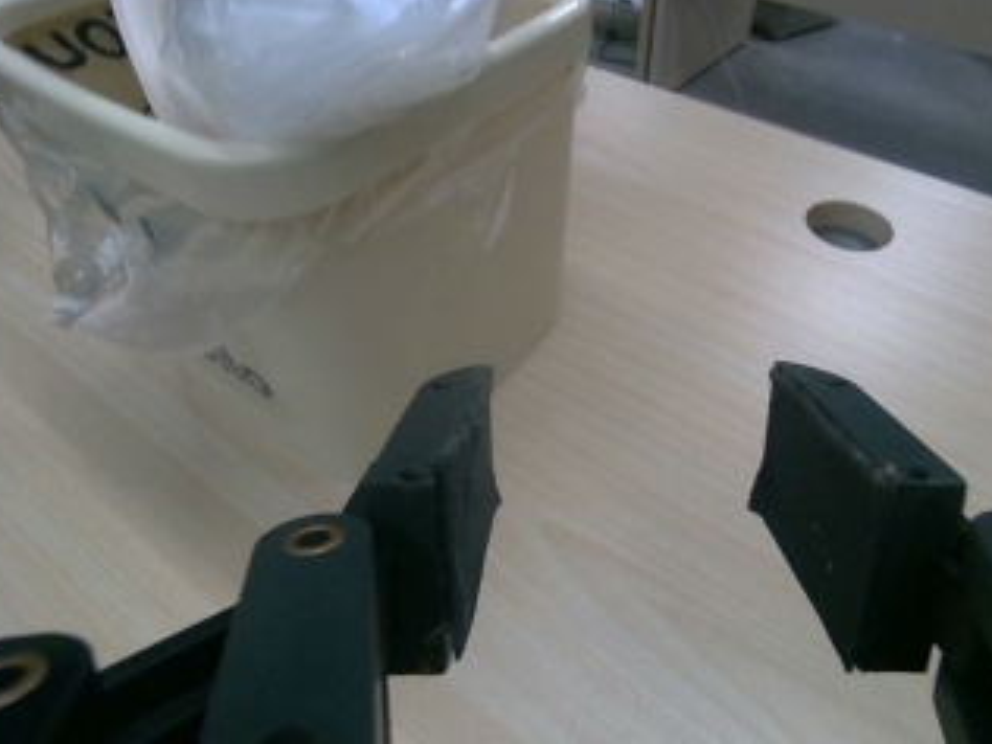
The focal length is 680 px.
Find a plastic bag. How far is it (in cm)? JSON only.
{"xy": [271, 64], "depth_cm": 15.4}
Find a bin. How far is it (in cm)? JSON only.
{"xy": [422, 296], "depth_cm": 22.2}
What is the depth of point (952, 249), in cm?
38.1
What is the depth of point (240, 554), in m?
0.248
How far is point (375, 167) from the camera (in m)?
0.177
